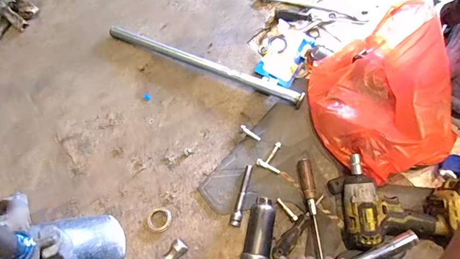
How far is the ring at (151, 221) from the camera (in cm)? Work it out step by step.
Edge pixels: (159, 207), (159, 232)
Actual span ~ 5.1 cm
Span in the image = 232 - 207 = 25 px
Focal length ~ 310 px
Depth = focal length * actual span / span in the image = 310 * 5.1 / 25 = 63.2 cm
